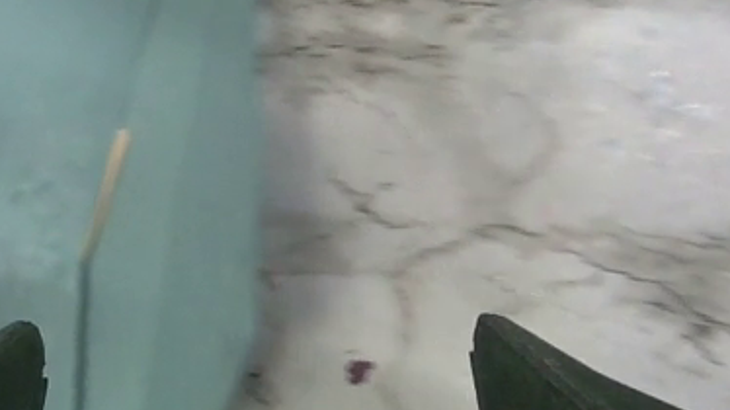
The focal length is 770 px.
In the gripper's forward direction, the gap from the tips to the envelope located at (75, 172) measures 4.1 in.
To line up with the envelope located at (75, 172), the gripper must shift left.
